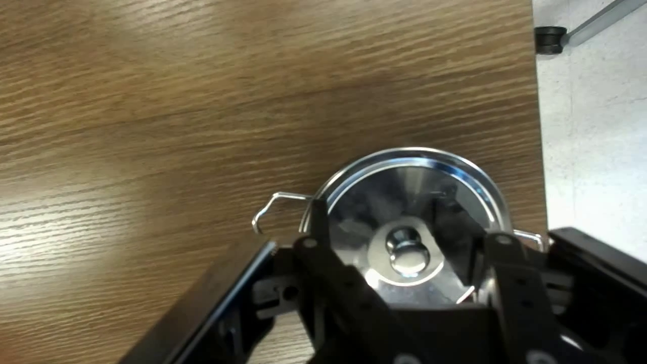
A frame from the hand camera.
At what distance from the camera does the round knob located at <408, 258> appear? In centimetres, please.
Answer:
Around 17.3 centimetres.
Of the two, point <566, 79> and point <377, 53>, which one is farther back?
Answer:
Point <566, 79>.
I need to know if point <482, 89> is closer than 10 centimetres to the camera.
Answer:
Nope.
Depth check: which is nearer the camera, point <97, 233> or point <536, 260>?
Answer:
Point <536, 260>.
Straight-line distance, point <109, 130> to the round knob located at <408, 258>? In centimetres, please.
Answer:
Around 17.5 centimetres.
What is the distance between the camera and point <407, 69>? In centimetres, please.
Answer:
Around 18.6 centimetres.
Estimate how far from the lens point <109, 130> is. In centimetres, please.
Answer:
Around 20.7 centimetres.
